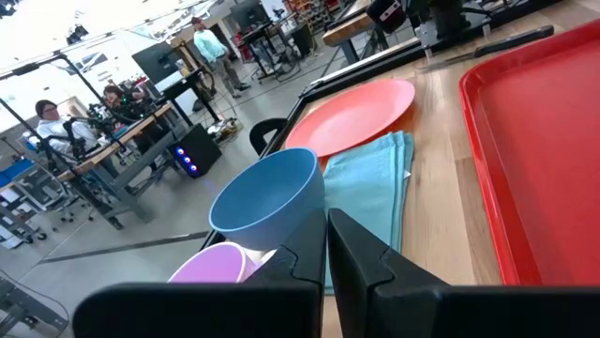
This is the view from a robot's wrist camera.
* **fingertip aim correction toward the tray at <530, 93> (inches; positive means right and down):** (+10.7, -0.8)
* **the blue bowl at <265, 202> L-R distance from jaws (inches; positive means right):** -2.5
* **forward reach from the fingertips to the tray at <530, 93> (inches):** 11.3
* **forward gripper travel left to the blue bowl at <265, 202> (inches):** 11.7
